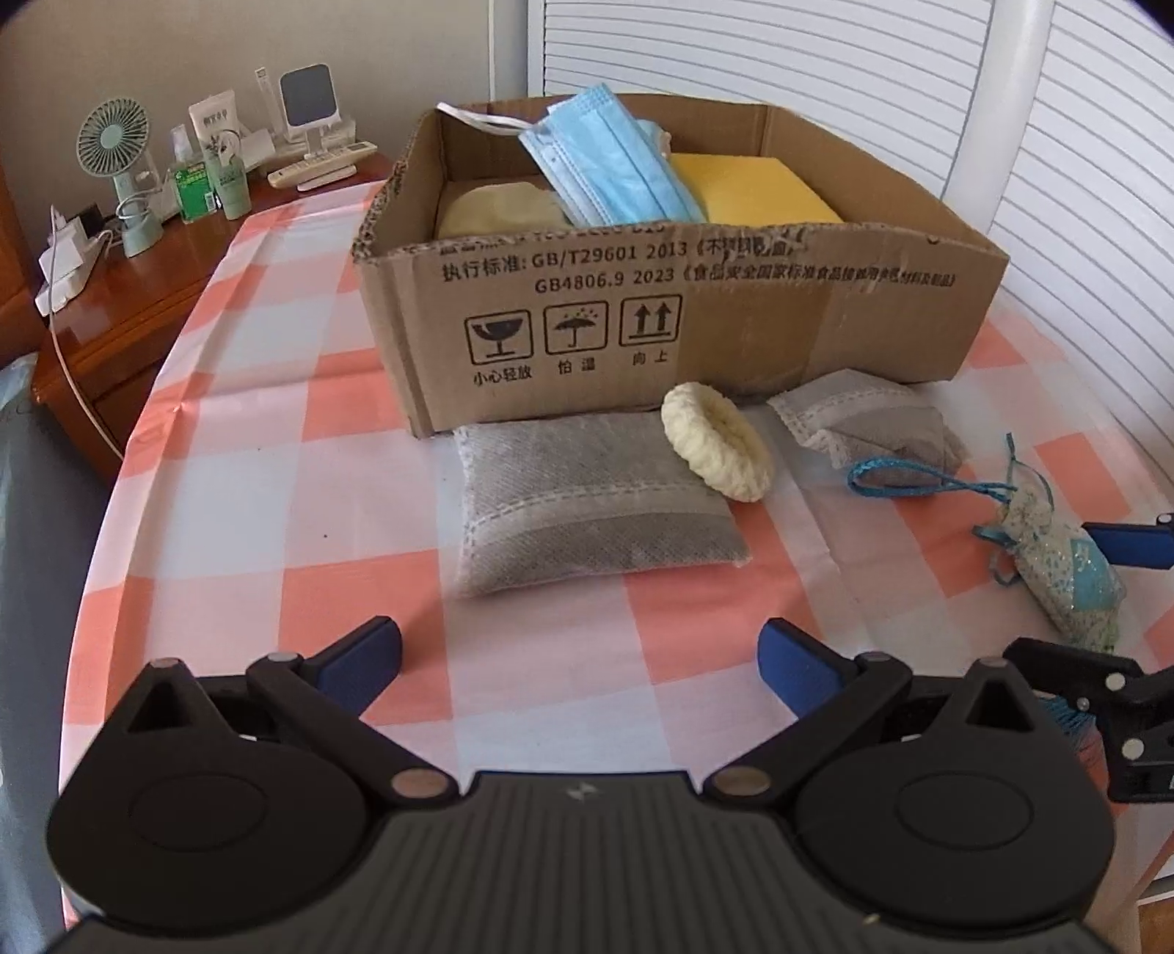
Prompt: Using a camera-centered coordinate system with x right, y down, z forward, where is the blue face mask, in centimeters?
Response: (1.2, -13.8, 20.7)

Prompt: Taking the camera as the origin, where is the yellow sponge? Express it as x, y, z in centimeters along x right, y down, z forward.
Response: (8.4, -15.1, 23.5)

Prompt: Using a camera-centered coordinate system with x right, y down, z forward, where is the grey pouch, in centimeters?
Response: (0.2, 0.3, 15.8)

